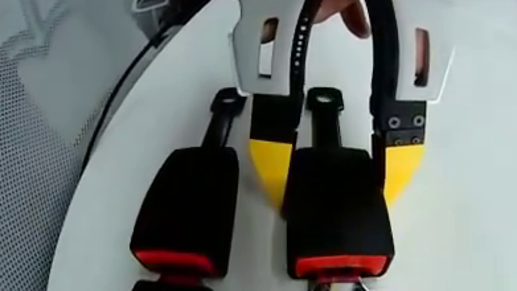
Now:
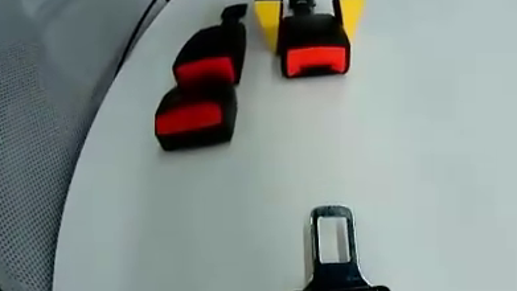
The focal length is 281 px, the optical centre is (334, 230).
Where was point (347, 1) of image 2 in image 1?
[400, 151]
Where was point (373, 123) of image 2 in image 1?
out of view
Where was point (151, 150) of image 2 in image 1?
out of view
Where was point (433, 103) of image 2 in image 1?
out of view
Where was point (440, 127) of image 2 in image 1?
out of view
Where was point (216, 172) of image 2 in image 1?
out of view
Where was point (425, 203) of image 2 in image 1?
out of view
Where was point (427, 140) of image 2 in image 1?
out of view
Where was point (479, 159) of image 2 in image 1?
out of view
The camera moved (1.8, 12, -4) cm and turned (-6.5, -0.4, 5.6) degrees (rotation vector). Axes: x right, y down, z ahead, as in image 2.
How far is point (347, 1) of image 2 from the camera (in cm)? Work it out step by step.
Same point in image 1: (400, 151)
Lens distortion: too large to triangulate
Estimated depth ≈ 16.2 cm
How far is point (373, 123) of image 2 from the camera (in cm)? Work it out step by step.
Same point in image 1: out of view, so can't triangulate
Estimated depth ≈ 17.7 cm
